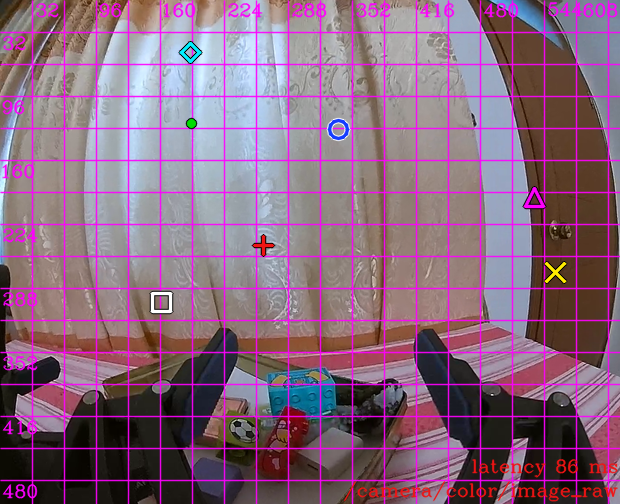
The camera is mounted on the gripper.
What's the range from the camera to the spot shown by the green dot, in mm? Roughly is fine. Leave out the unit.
395
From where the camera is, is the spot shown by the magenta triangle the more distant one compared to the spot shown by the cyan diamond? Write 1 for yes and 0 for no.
1
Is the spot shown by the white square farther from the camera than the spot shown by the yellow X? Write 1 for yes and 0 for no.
0
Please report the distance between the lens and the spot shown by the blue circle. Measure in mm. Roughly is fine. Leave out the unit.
409
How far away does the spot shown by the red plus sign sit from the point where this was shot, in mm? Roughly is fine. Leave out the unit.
411
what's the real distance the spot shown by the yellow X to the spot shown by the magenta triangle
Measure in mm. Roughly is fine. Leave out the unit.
226
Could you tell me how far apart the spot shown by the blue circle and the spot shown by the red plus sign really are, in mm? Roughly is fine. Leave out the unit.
222
